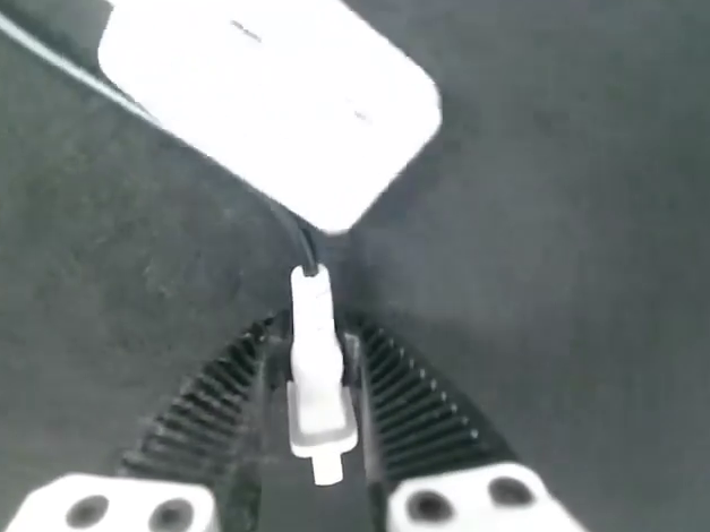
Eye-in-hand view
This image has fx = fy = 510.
- I'd like the distance from the camera to the plug near (321, 389).
1) 0.076m
2) 0.298m
3) 0.120m
4) 0.189m
- 3)
- Looking at this photo, what's the depth of the point at (607, 100)?
1) 0.362m
2) 0.101m
3) 0.053m
4) 0.191m
- 2)
- The point at (215, 401) is how far from the camera?
1) 0.199m
2) 0.097m
- 2)
- Tell me which of the point at (432, 305) and the point at (579, 67) is more distant from the lens.
1) the point at (579, 67)
2) the point at (432, 305)
- 2)
- Report the depth value at the point at (20, 374).
1) 0.017m
2) 0.137m
3) 0.034m
4) 0.069m
- 2)
- What depth does the camera see the point at (547, 344) at?
1) 0.249m
2) 0.124m
- 2)
- So how far away from us is the point at (461, 486) in this picture?
1) 0.077m
2) 0.045m
- 1)
